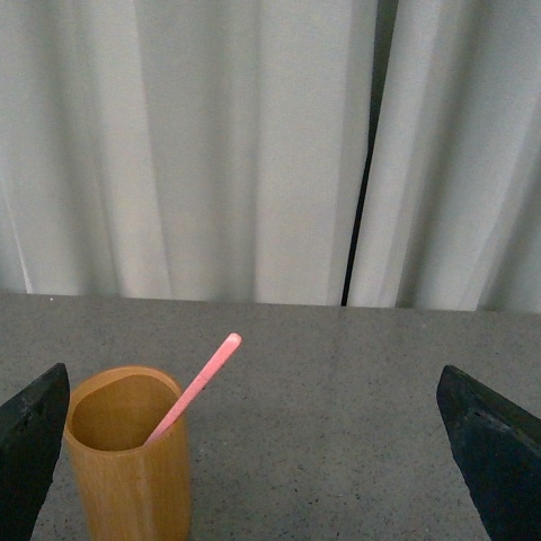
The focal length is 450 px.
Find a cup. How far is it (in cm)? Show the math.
Location: (133, 485)
Edges: (70, 455), (188, 452)
Size in pixels = sqrt((188 - 70)^2 + (455 - 452)^2) = 118 px
Actual size: about 7.6 cm
Distance = focal length * actual size / size in pixels = 450 * 7.6 / 118 = 29.0 cm
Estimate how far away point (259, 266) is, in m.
0.616
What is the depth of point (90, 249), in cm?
66.0
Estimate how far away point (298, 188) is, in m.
0.544
